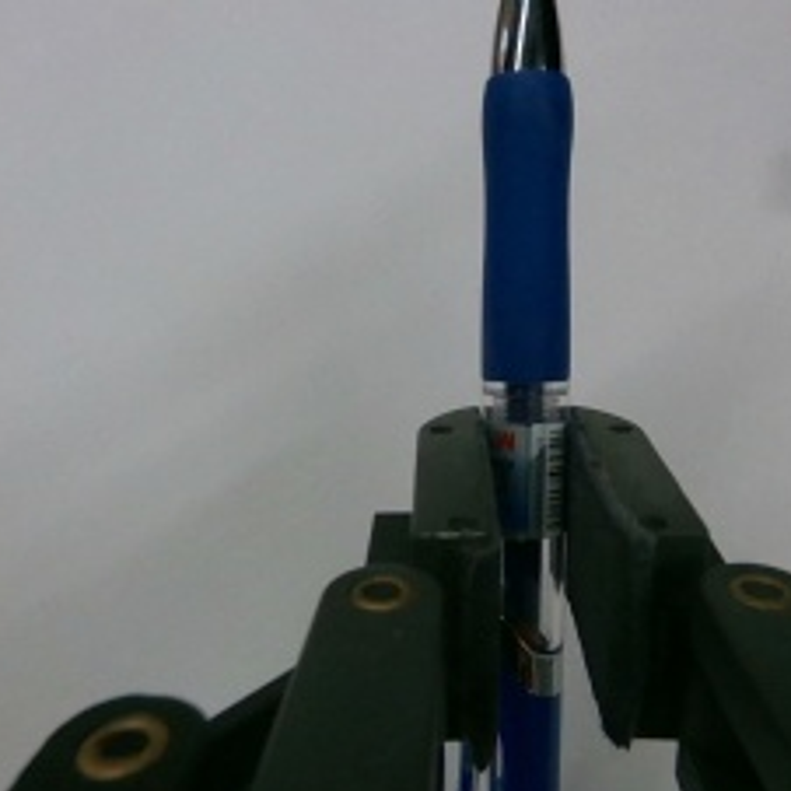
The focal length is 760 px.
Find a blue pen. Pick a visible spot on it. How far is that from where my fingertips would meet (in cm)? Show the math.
Where the fingertips would meet: pixel (526, 471), depth ≈ 11.4 cm
Blue pen: pixel (509, 789), depth ≈ 9.8 cm
Forward = object depth − fingertip depth = 9.8 − 11.4 = -1.6 cm
Right of the fingertips ≈ -0.4 cm
Down from the fingertips ≈ 4.0 cm
Total distance = √(forward² + right² + down²) = √((-1.6)² + (-0.4)² + 4.0²) = 4.3 cm
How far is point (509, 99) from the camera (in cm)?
9.0
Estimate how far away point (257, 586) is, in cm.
16.2
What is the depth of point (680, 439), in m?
0.173
